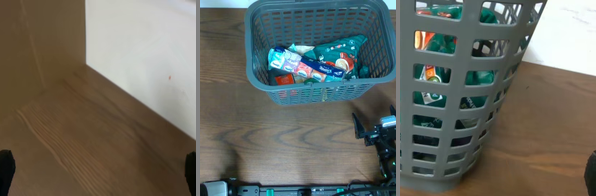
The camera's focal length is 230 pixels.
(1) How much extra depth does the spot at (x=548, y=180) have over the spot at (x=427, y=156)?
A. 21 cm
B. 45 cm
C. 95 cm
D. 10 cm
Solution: D
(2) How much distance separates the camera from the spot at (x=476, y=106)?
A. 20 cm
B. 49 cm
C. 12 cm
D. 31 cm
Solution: A
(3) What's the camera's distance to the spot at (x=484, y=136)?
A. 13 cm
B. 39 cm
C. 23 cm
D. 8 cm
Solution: C
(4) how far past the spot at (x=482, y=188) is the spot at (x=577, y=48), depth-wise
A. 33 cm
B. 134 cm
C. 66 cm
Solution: A
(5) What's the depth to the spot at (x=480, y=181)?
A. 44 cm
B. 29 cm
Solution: B
